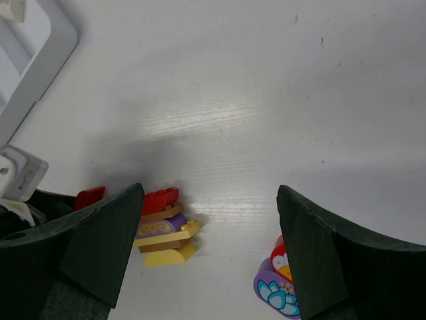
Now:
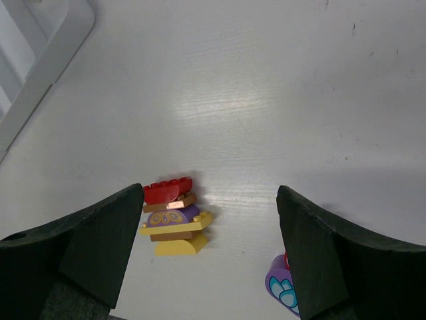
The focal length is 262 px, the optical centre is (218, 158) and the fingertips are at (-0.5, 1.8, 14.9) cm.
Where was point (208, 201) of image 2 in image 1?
[195, 209]
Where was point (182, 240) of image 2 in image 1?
[171, 250]
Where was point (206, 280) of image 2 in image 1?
[196, 288]
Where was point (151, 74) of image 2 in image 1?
[134, 89]
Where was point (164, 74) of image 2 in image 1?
[148, 88]
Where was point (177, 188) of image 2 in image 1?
[164, 198]
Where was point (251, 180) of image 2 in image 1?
[236, 187]
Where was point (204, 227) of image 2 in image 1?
[192, 235]
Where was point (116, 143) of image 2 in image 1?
[102, 157]
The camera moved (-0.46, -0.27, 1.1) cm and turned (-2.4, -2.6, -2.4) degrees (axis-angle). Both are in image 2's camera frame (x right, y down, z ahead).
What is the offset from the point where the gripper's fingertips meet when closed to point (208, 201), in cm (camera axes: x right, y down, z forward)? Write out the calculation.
Same point in image 1: (195, 209)
Lens distortion: small
Corrected for the turn = (195, 209) rotated by (2.4, 2.6, 2.4) degrees = (205, 197)
Disparity in y = 197 - 201 = -4 px, too small to triangulate
Depth by eye ≈ 32.4 cm
Right of the camera = (x - centre x) · depth / focal length = (208 - 218) · 32.4 / 262 = -1.2 cm
Down from the camera = (y - centre y) · depth / focal length = (201 - 158) · 32.4 / 262 = 5.3 cm
From the fingertips = (right, down, depth) - fingertips = (-1.2, 5.3, 32.4) - (-0.5, 1.8, 14.9) = (-0.7, 3.5, 17.5) cm
Would the fingertips close on that exact spot? no
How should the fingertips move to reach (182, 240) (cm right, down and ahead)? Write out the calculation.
Same point in image 1: (171, 250)
Lens distortion: small
Corrected for the turn = (171, 250) rotated by (2.4, 2.6, 2.4) degrees = (180, 235)
Disparity in y = 235 - 240 = -5 px, too small to triangulate
Depth by eye ≈ 31.3 cm
Right of the camera = (x - centre x) · depth / focal length = (182 - 218) · 31.3 / 262 = -4.3 cm
Down from the camera = (y - centre y) · depth / focal length = (240 - 158) · 31.3 / 262 = 9.8 cm
From the fingertips = (right, down, depth) - fingertips = (-4.3, 9.8, 31.3) - (-0.5, 1.8, 14.9) = (-3.8, 8.0, 16.4) cm
Would the fingertips close on that exact spot? no
